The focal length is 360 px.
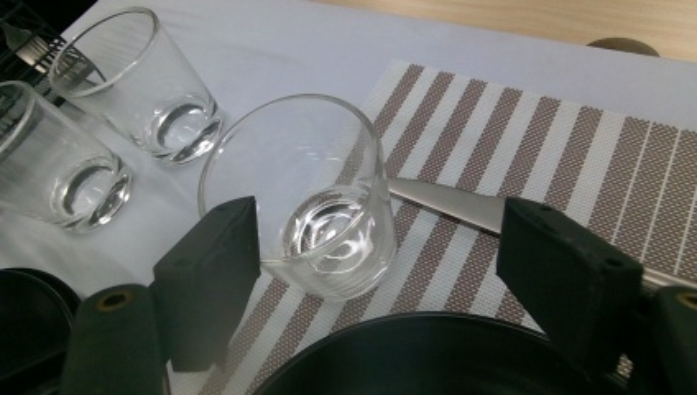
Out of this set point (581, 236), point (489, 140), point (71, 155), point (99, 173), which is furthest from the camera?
point (99, 173)

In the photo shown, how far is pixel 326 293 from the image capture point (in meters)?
0.180

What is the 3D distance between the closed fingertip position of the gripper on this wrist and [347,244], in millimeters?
27

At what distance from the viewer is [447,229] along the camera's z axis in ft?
0.640

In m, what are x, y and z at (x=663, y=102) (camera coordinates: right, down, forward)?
(0.177, -0.052, 0.199)

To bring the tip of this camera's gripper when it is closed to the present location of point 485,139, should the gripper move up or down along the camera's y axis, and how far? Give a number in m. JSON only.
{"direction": "up", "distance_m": 0.041}

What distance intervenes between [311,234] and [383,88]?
119 millimetres

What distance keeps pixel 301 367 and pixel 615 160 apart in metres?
0.192

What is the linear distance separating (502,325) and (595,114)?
0.143 m

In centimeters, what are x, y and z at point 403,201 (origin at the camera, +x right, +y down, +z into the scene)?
(3.3, 0.3, 21.0)

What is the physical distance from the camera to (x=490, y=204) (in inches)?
7.57

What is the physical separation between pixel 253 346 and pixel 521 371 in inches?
5.13

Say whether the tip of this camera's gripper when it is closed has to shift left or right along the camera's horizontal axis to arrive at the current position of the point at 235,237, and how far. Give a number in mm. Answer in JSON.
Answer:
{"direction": "left", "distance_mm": 35}

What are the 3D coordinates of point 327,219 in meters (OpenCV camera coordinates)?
(-0.012, 0.014, 0.212)

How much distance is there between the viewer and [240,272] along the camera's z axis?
0.087 meters

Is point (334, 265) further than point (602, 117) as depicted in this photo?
No

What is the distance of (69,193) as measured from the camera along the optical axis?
0.268 m

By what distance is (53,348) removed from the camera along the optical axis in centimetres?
19.2

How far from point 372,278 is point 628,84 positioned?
190 mm

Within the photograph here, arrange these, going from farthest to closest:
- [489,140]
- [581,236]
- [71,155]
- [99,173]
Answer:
[99,173]
[71,155]
[489,140]
[581,236]

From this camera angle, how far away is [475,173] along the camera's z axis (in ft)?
0.678

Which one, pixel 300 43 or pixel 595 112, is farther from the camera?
pixel 300 43

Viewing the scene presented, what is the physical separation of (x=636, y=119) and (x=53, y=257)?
38.9 cm

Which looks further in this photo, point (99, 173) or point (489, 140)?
point (99, 173)

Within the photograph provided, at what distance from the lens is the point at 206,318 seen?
7.0 centimetres

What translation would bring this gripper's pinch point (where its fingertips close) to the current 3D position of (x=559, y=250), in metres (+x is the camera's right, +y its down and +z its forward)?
(0.036, 0.005, -0.037)

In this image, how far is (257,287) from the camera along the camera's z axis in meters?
0.207
